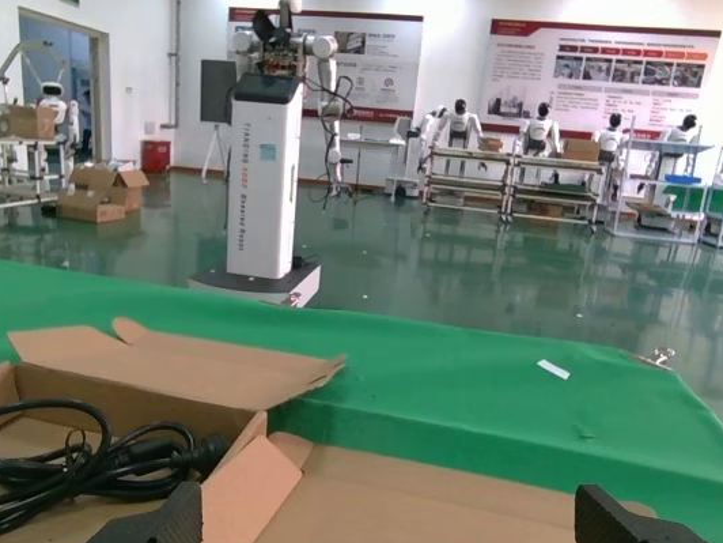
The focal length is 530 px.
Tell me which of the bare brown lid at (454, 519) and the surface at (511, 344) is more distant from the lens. The surface at (511, 344).
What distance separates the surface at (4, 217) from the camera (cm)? Approx. 446.4 cm.
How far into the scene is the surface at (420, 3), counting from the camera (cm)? Approx. 618.1 cm.
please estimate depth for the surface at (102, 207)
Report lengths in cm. Approx. 468.1 cm.
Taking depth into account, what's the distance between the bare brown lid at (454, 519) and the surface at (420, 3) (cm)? Approx. 668.3 cm.
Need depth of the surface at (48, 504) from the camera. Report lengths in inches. Approx. 14.3 in.
